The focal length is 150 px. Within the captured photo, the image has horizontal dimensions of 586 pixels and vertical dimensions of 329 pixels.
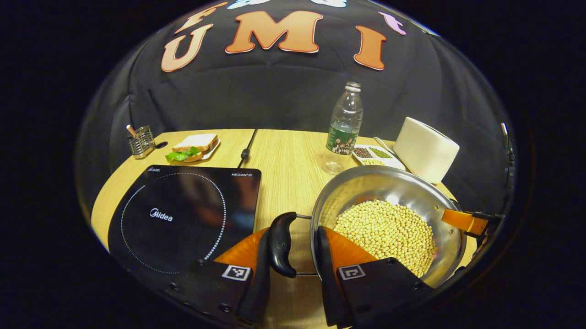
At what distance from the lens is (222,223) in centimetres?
13.9

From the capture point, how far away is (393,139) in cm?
64.6

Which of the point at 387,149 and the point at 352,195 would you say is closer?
the point at 352,195

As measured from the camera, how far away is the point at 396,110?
1.773 feet

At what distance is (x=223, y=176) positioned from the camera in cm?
20.8

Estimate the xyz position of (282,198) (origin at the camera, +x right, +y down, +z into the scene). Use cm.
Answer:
(-1.7, 6.1, 24.0)

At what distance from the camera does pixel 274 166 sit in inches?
12.61

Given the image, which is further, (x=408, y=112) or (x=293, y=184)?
(x=408, y=112)

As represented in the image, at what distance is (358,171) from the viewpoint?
186mm

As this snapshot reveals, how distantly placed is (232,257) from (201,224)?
81 millimetres

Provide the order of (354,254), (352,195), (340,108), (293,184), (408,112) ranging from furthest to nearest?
(408,112), (293,184), (340,108), (352,195), (354,254)

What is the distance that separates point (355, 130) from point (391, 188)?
13.3 centimetres

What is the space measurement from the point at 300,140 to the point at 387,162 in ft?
0.922

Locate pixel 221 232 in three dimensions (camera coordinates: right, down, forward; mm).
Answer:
(-76, 80, 128)

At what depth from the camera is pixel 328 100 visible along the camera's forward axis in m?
0.527

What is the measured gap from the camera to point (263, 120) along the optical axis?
0.569 m

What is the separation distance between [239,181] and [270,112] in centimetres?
44.0
